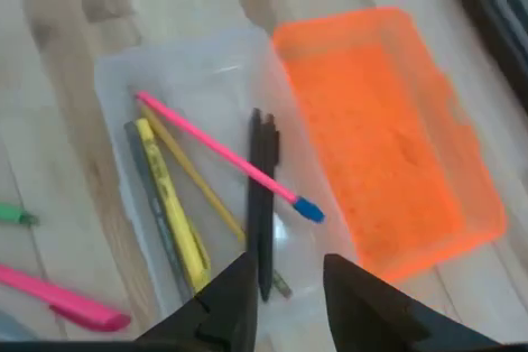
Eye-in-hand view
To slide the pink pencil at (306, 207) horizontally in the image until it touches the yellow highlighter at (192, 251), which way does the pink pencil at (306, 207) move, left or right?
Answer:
left
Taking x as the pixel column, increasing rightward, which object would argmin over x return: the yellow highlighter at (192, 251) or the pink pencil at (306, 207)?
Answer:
the yellow highlighter
